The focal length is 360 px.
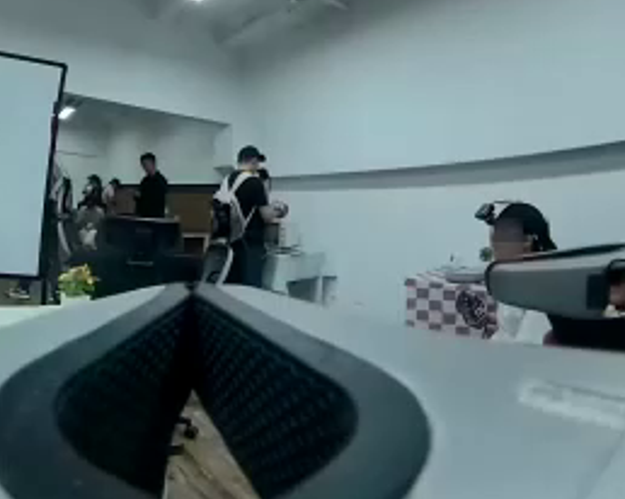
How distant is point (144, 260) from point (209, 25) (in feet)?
11.871

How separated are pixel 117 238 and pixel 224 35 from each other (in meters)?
3.451

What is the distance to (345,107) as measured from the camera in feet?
10.588

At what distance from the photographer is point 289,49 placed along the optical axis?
3513 millimetres

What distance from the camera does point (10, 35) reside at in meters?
2.093

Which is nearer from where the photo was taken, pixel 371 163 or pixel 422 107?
pixel 422 107

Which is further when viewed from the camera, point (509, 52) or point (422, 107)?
point (422, 107)

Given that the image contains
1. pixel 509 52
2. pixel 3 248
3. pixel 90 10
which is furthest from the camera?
pixel 90 10

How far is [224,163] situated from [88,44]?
2.084 meters

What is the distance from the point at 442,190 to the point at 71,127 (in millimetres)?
4800

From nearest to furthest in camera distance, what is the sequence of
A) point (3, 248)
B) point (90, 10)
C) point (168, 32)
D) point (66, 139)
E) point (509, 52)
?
1. point (3, 248)
2. point (509, 52)
3. point (90, 10)
4. point (168, 32)
5. point (66, 139)

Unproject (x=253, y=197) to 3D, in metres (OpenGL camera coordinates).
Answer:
(-0.468, 0.411, -2.990)

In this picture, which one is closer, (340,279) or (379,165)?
(379,165)

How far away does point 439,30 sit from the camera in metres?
2.585

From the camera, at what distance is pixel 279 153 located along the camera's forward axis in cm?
377.5

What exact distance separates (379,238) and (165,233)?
224.4 centimetres

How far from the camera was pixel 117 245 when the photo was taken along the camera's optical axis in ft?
4.110

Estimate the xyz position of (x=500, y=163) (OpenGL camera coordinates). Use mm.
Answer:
(1337, 516, -2597)

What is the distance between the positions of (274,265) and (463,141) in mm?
1694

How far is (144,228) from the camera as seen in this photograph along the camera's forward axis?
3.974ft

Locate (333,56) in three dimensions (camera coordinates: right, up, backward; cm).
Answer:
(28.3, 176.6, -321.9)

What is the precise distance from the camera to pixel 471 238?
9.200ft

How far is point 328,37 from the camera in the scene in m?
3.209
